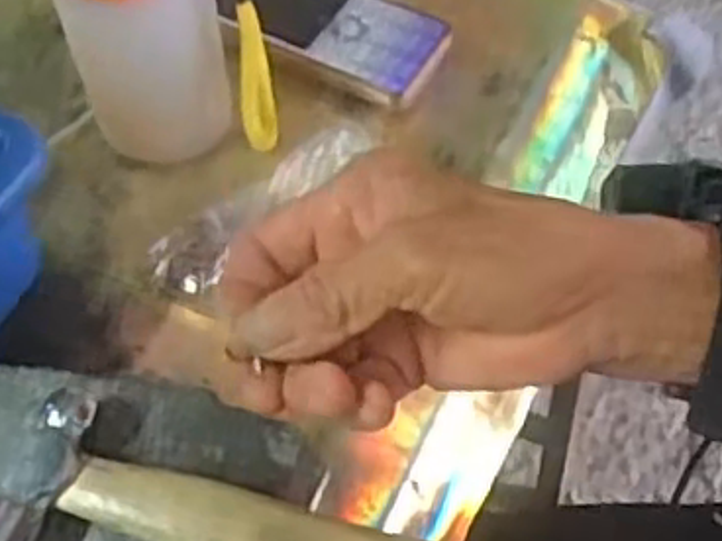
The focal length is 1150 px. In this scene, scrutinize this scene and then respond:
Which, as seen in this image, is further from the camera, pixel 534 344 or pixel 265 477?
pixel 265 477

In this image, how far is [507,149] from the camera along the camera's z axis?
0.515 metres

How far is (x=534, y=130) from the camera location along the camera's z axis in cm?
52.5

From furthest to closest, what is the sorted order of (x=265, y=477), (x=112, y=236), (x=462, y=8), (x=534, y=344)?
1. (x=462, y=8)
2. (x=112, y=236)
3. (x=265, y=477)
4. (x=534, y=344)

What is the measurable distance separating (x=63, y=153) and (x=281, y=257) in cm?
20.6

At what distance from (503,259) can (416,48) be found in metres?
0.252

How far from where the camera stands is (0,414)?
38.1 cm

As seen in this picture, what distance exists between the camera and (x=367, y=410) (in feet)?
1.030

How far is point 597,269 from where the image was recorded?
1.003 ft

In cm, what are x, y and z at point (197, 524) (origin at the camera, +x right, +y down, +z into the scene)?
(-4.7, 7.3, 34.0)

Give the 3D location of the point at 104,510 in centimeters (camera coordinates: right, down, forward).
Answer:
(-7.5, 7.1, 34.8)

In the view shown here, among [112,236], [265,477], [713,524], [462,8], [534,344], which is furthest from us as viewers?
[462,8]

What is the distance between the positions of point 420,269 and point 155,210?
231mm

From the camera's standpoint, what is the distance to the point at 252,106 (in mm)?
499

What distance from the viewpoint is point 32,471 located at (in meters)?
0.347

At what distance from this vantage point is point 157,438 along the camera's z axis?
0.375 m

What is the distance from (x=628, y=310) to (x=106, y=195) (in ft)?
0.916

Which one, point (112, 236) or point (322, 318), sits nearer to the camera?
point (322, 318)

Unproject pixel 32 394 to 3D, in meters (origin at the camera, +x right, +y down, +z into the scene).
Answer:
(-0.106, 0.040, 0.385)

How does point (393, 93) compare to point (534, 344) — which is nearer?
point (534, 344)

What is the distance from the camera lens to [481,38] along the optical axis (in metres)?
0.554

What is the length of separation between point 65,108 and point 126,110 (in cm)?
5.6
